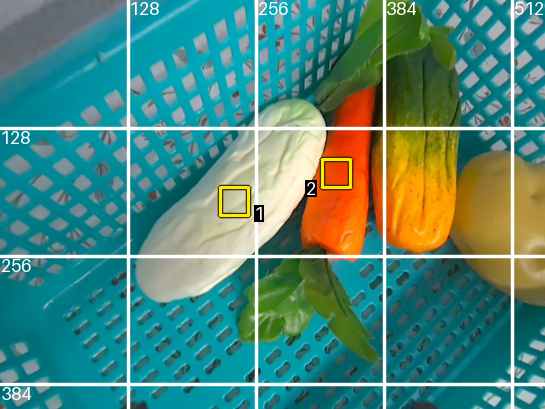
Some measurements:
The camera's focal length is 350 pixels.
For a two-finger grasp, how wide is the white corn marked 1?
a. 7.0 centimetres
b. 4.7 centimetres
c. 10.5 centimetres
b.
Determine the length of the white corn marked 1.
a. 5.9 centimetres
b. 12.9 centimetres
b.
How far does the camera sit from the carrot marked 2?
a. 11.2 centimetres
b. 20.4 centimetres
b.
